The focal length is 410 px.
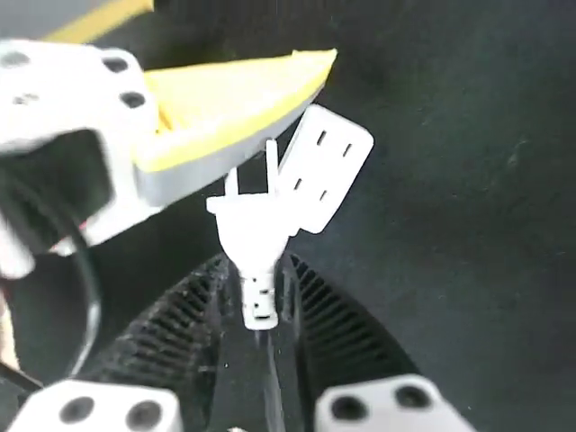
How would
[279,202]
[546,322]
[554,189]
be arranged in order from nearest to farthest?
[279,202], [554,189], [546,322]

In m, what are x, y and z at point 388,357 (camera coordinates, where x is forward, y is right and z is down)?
(0.088, 0.023, 0.031)

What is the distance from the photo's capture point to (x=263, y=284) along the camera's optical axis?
13.2 centimetres

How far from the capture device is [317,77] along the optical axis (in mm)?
121

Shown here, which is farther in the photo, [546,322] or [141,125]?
[546,322]

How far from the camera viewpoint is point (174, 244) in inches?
8.13

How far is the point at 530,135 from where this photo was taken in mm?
182

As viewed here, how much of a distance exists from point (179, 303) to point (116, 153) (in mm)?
42

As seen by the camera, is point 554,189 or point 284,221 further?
point 554,189

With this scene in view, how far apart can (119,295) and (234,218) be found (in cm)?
12.4

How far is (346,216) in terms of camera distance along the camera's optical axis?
19.9 cm

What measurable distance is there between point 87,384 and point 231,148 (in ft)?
0.19

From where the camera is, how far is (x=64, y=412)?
0.07m

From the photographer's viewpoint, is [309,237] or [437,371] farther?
[437,371]

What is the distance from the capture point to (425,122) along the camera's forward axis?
18.1cm

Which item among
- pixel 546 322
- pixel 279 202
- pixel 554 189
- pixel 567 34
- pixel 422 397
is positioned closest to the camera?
pixel 422 397

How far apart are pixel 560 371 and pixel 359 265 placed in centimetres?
13.6

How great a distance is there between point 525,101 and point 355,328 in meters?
0.14

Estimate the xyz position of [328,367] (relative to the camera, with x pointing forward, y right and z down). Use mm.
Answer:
(86, 10, 33)

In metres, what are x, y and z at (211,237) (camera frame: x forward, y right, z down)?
(0.204, -0.035, 0.013)

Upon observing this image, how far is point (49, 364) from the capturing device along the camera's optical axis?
23.8 centimetres

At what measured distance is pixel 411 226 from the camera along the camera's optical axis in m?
0.20

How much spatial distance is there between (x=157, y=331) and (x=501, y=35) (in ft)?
0.56
